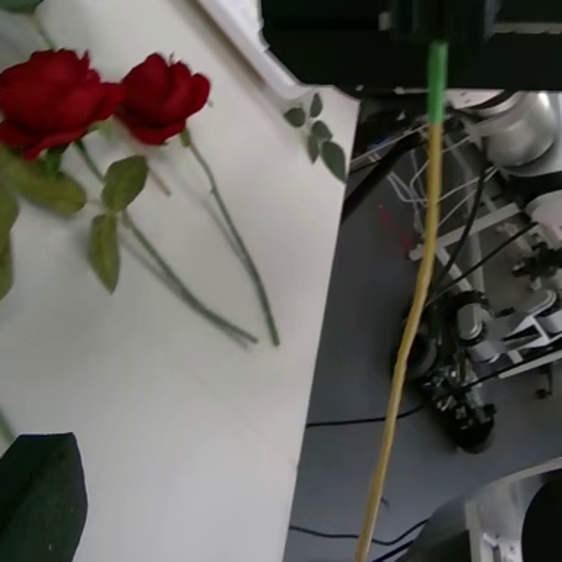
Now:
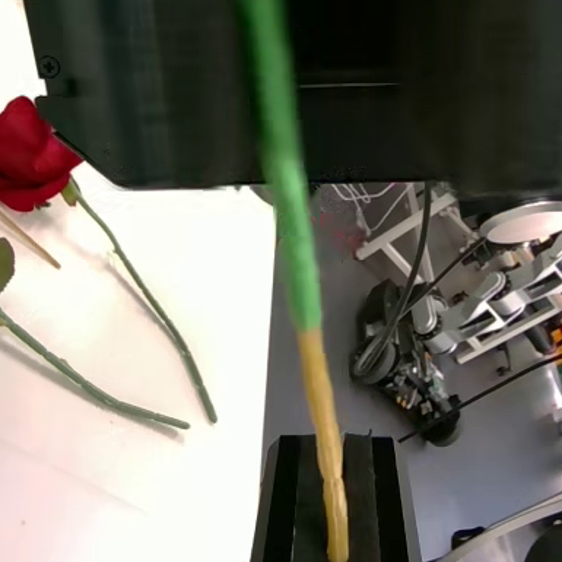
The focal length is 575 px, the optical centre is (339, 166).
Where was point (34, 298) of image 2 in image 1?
[150, 215]
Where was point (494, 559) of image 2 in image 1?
[505, 506]
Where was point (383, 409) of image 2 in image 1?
[417, 407]
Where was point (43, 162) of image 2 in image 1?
[168, 107]
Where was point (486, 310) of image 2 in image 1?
[532, 325]
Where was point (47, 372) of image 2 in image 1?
[156, 273]
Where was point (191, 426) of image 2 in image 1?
[259, 342]
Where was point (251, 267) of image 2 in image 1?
[318, 229]
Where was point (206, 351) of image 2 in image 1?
[275, 287]
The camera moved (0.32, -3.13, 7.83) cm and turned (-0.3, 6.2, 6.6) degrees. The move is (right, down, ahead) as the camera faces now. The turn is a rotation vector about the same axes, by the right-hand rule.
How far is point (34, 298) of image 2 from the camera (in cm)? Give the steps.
Same point in image 1: (150, 215)
Lens distortion: small
With the camera's turn undone = (150, 215) rotated by (0.3, -6.2, -6.6) degrees = (86, 240)
Shift in y = 240 − 298 = -58 px
Pixels from centre = 240 − 166 = 74 px
Depth = (focal length × move down − pixels from centre × move ahead) / shift = (575 × (-3.13) − 74 × 7.83) / (-58) = (-1799.75 − 579.42) / (-58) = -2379.17 / (-58) = 41.0 cm
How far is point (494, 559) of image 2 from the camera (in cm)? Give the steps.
Same point in image 1: (505, 506)
Lens distortion: too large to triangulate
Depth by eye ≈ 48.0 cm
